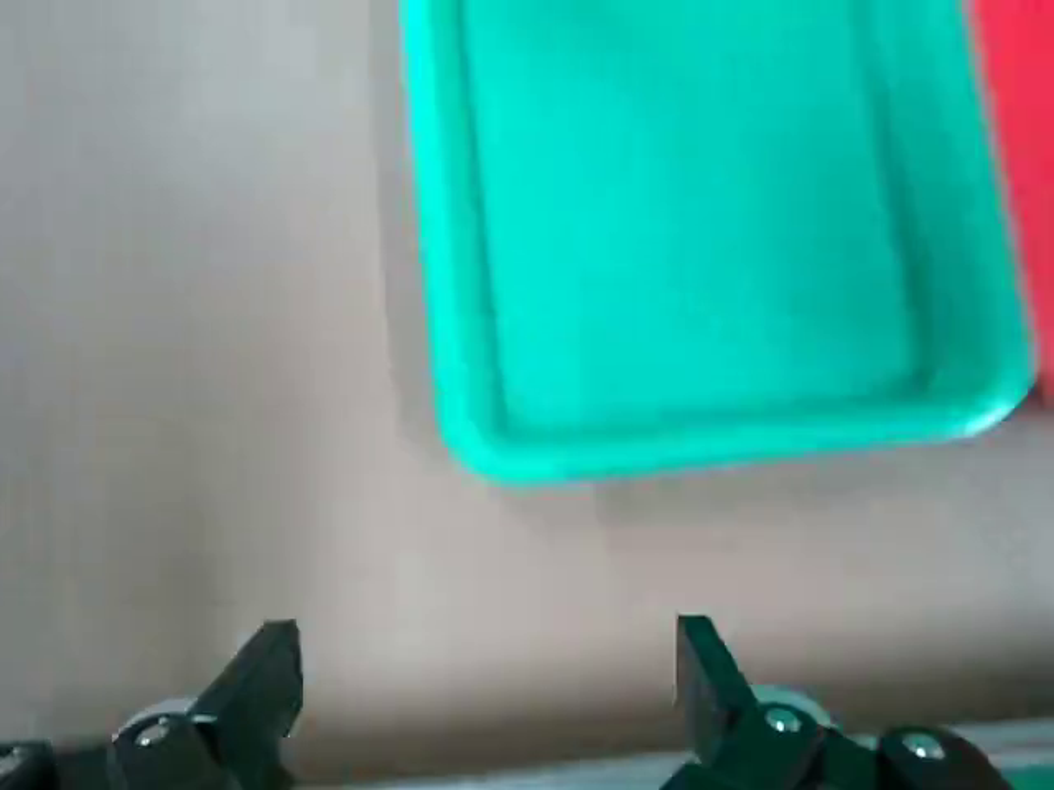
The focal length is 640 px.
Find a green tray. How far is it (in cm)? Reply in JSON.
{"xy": [715, 234], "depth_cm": 32.1}
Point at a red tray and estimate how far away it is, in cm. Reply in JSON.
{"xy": [1015, 28], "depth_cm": 32.5}
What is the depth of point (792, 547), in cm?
30.2
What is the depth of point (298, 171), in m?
0.339
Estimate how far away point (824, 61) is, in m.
0.328
